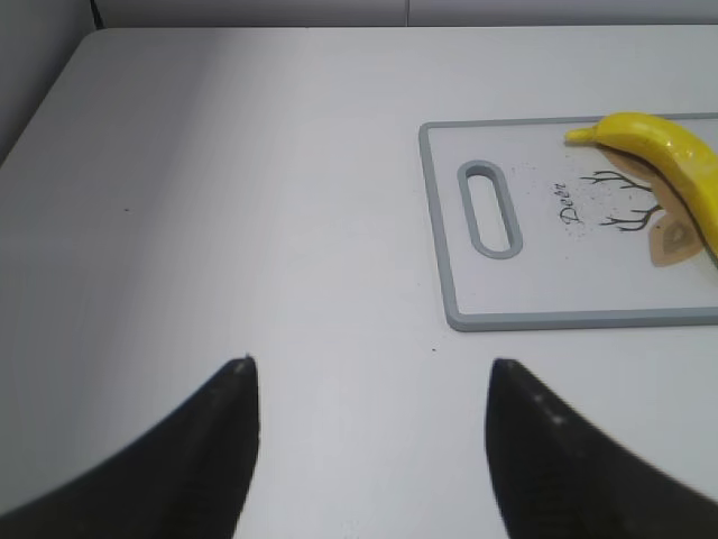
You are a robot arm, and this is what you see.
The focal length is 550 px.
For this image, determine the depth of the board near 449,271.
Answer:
About 41.9 centimeters
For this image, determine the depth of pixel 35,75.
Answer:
About 58.2 centimeters
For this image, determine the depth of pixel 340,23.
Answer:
About 68.5 centimeters
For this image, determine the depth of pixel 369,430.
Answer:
About 34.7 centimeters
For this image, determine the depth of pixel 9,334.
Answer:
About 39.6 centimeters
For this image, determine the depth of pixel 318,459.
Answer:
About 33.6 centimeters
